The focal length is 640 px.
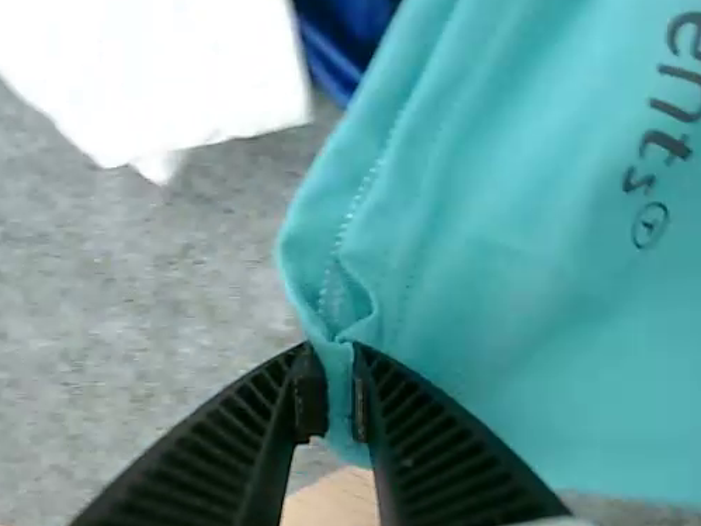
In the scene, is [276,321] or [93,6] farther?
[276,321]

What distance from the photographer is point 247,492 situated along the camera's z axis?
3.47 inches

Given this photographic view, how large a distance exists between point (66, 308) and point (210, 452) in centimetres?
12.0

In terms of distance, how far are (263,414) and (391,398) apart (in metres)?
0.022

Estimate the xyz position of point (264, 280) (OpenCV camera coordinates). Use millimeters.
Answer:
(-25, 5, 190)

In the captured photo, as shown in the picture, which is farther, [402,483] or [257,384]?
[257,384]

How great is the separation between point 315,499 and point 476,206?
0.128 metres

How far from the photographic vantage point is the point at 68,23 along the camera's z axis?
4.61 inches

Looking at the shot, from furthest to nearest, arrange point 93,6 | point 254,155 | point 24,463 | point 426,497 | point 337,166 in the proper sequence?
point 24,463, point 254,155, point 337,166, point 93,6, point 426,497

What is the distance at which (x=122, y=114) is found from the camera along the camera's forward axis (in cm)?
12.8

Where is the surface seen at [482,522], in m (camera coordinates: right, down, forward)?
(0.017, 0.033, 0.082)

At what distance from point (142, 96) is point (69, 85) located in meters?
0.014

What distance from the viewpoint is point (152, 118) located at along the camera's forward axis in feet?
0.424

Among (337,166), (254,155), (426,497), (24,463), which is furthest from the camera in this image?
(24,463)

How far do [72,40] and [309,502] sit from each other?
16.9 cm

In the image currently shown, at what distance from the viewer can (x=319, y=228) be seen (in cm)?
14.9

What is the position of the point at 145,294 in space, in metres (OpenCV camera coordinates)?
(-0.062, 0.009, 0.194)

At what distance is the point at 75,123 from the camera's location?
12.9cm

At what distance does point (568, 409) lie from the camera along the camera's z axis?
170mm

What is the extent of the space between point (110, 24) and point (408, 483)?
95mm

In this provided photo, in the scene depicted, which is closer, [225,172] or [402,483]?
[402,483]

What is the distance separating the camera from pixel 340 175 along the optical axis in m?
0.146

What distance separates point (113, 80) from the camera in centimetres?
12.4
